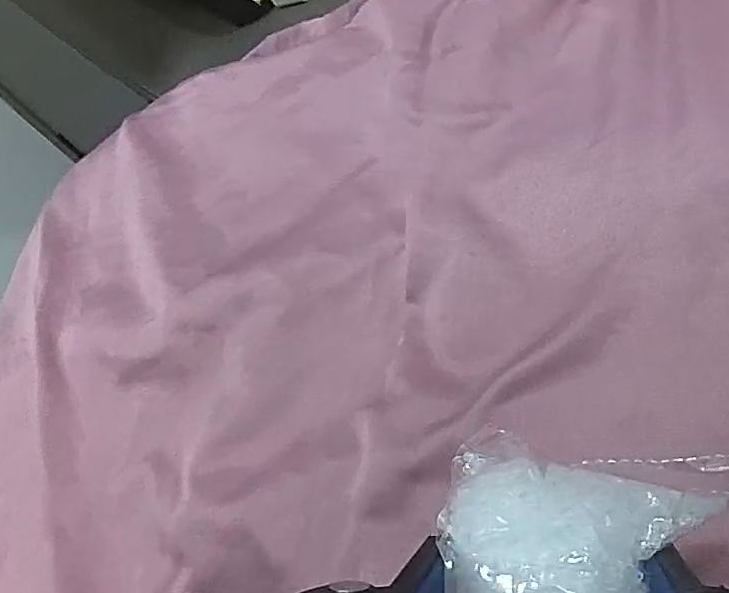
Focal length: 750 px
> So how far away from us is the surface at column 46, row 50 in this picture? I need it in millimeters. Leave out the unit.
1272
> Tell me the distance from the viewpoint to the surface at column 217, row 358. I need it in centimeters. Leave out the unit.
32
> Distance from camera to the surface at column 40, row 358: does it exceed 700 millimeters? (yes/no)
No.
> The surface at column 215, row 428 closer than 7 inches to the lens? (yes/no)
No.
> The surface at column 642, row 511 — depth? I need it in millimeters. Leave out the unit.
123
